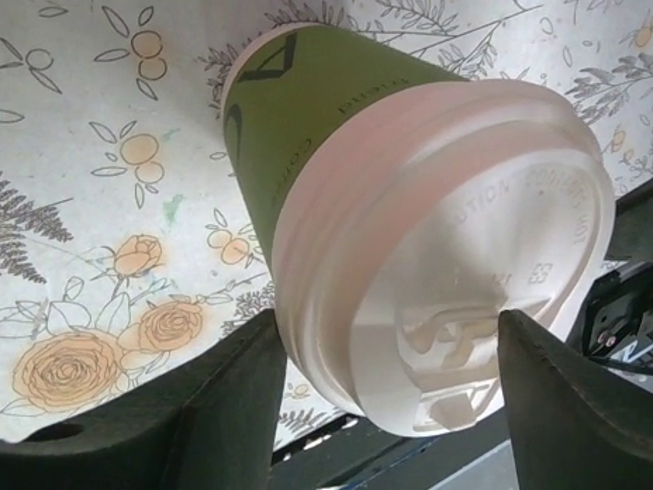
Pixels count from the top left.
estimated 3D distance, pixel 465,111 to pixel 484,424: 35.9 cm
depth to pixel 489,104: 12.7 cm
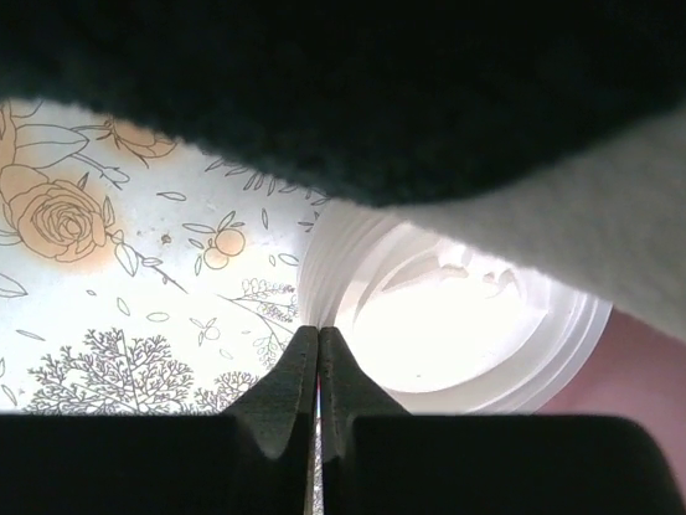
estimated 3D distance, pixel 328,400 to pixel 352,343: 8.9 cm
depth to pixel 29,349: 17.7 cm
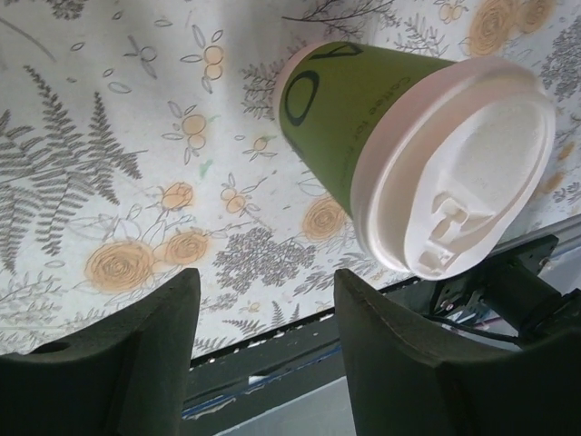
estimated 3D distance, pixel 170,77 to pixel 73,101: 4.5 cm
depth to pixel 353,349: 11.5 cm
